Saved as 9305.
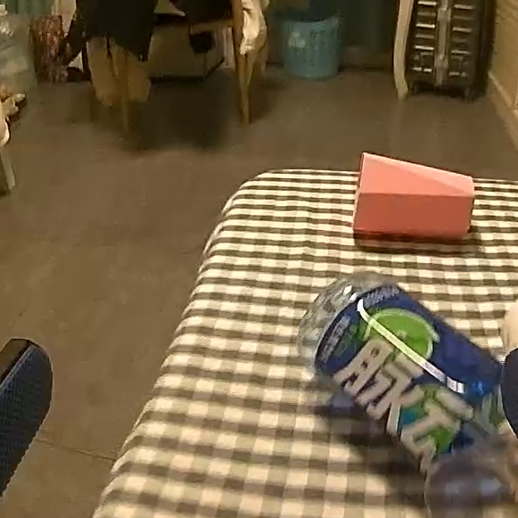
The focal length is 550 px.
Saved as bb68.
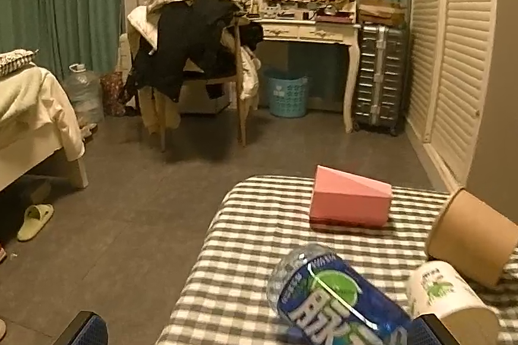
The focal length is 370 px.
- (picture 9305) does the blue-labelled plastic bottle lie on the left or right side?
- right
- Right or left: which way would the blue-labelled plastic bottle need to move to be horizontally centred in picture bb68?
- left
